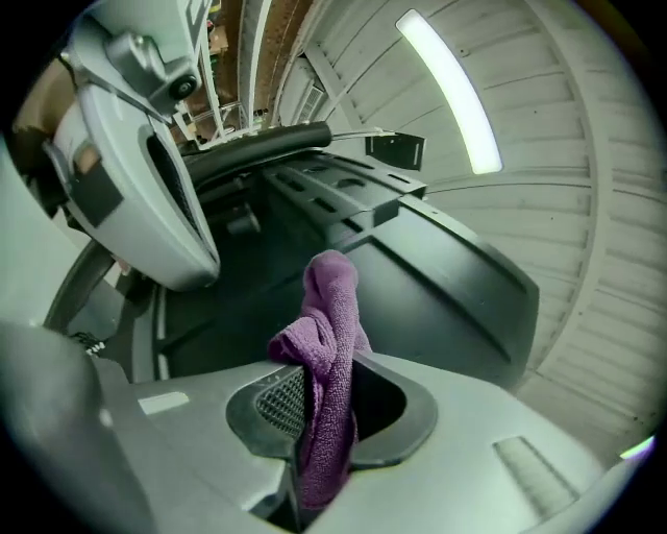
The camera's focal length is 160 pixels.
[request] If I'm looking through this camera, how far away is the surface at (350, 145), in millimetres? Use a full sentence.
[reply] The depth of the surface at (350, 145) is 1872 millimetres.
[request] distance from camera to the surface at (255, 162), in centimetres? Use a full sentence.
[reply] From where the picture was taken, the surface at (255, 162) is about 19.5 centimetres away.
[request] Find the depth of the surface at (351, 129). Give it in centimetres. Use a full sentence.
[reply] Seen from the camera, the surface at (351, 129) lies at a depth of 146.1 centimetres.
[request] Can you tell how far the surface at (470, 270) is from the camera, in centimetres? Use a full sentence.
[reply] The surface at (470, 270) is at a depth of 17.6 centimetres.
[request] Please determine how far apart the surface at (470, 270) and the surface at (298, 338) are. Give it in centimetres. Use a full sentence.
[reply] The surface at (470, 270) and the surface at (298, 338) are 22.9 centimetres apart.
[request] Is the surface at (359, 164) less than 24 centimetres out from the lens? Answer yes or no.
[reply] yes
